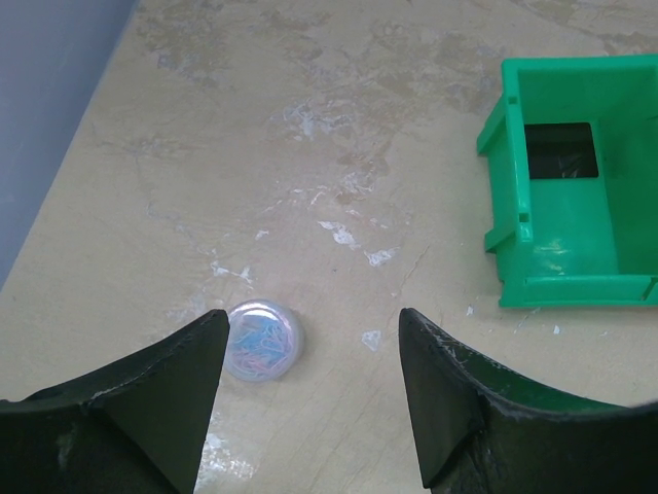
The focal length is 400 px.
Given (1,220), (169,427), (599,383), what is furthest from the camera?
(1,220)

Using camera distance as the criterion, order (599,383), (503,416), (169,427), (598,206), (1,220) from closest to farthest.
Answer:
(503,416) → (169,427) → (599,383) → (598,206) → (1,220)

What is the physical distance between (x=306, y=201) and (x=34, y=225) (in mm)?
263

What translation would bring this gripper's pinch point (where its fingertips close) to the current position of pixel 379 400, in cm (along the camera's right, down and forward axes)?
(4.5, 9.6, 17.4)

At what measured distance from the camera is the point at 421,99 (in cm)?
37.9

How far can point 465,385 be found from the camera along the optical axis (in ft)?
0.256

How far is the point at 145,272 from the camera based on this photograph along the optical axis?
0.360 metres

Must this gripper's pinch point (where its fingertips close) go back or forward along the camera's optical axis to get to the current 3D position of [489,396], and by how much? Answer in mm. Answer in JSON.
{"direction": "back", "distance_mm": 79}

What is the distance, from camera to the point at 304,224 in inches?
14.14

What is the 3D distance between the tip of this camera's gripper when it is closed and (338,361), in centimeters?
19.5

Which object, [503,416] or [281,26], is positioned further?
[281,26]

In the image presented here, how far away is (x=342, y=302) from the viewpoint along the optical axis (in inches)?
13.45

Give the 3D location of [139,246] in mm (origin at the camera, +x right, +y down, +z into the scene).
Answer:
(-179, -4, 365)

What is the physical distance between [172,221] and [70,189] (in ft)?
0.366

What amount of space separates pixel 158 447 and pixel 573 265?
347mm

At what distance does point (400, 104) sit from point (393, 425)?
0.285 meters

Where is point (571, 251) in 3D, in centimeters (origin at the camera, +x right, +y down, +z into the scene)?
(20.1, 0.1, 33.7)

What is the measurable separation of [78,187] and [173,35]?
0.607ft

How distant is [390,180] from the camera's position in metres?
0.363

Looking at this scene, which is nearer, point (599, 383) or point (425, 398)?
point (425, 398)

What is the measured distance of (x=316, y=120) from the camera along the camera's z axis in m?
0.381

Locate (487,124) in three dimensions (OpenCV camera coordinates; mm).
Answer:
(130, -107, 337)

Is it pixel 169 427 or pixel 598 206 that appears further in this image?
pixel 598 206

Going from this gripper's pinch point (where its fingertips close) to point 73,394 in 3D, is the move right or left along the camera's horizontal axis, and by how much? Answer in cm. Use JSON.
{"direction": "left", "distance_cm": 3.8}

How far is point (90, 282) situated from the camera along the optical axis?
36.1cm

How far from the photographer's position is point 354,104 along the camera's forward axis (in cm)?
38.3

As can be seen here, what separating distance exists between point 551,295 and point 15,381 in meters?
0.451
